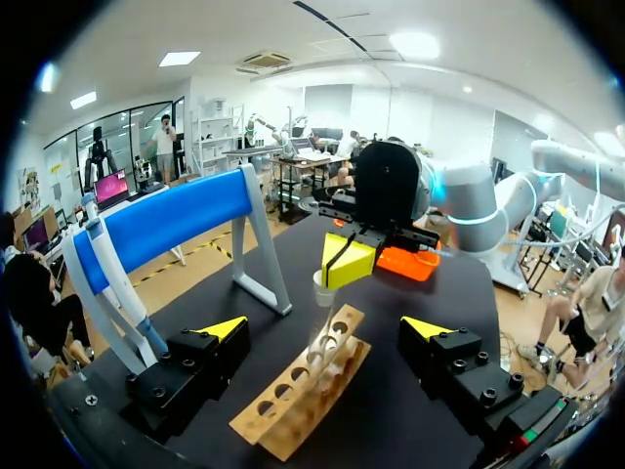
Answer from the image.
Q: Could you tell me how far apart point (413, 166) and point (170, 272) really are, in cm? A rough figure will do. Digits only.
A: 202
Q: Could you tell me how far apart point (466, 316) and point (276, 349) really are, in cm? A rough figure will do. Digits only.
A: 42
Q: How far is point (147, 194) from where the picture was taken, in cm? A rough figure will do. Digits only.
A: 113
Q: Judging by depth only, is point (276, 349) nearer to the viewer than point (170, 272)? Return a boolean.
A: True
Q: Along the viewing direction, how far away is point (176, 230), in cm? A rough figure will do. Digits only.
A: 21
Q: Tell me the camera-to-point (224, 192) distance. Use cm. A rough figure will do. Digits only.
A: 26
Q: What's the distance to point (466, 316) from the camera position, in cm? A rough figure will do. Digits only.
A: 38
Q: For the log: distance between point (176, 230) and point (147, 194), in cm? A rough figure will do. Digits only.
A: 151
